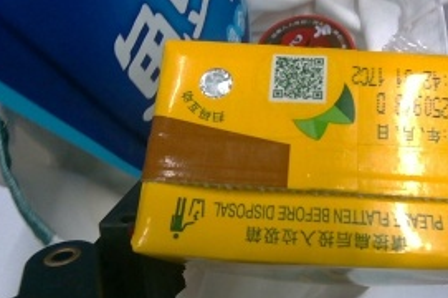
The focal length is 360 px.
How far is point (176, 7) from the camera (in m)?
0.157
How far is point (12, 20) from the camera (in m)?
0.096
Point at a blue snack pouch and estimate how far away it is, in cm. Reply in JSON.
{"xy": [52, 38], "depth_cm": 10.8}
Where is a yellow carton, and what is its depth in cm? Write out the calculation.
Position in the image: (331, 161)
Endpoints: (331, 267), (344, 50)
Size in the image = √((344 - 331)² + (267 - 50)²) = 217 px
Real size ≈ 4.5 cm
Distance from the camera = focal length · real size / size in the image = 360 · 4.5 / 217 = 7.5 cm
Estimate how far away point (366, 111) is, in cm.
7.3
